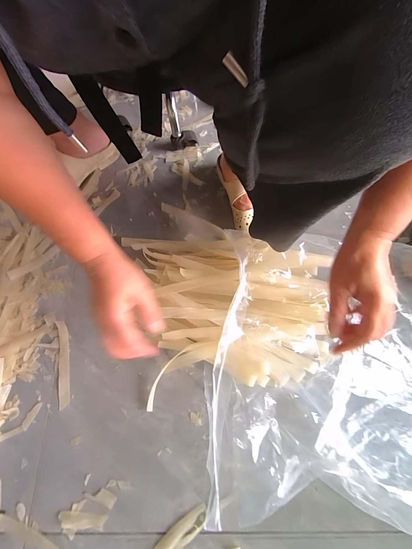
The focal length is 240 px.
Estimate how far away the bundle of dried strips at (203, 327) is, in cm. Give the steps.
Opposite edges: (143, 256), (330, 257)
Physical size ≈ 31.5 cm
Size in pixels = √((330 - 143)² + (257 - 256)²) = 187 px
Distance from the camera = focal length × physical size / size in pixels = 240 × 31.5 / 187 = 40.4 cm
